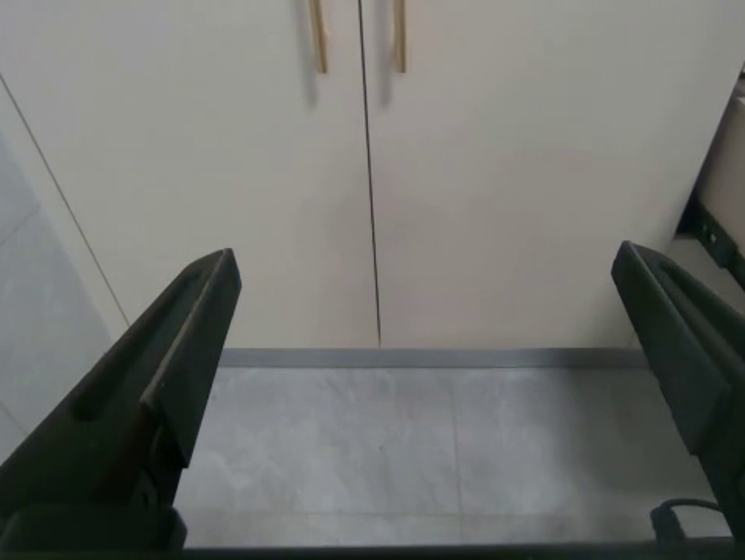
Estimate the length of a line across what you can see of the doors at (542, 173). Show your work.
Real size ~ 39.0 cm
Edges: (373, 173), (697, 173)
Size in the image = 697 - 373 = 324 px
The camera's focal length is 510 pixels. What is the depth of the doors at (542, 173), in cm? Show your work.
Depth = focal length * real size / size in the image = 510 * 39.0 / 324 = 61.4 cm
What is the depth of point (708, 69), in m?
0.52
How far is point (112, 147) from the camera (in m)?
0.59
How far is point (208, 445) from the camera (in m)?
0.81
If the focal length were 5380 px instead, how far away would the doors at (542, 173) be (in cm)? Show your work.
Depth = focal length * real size / size in the image = 5380 * 39.0 / 324 = 647.6 cm
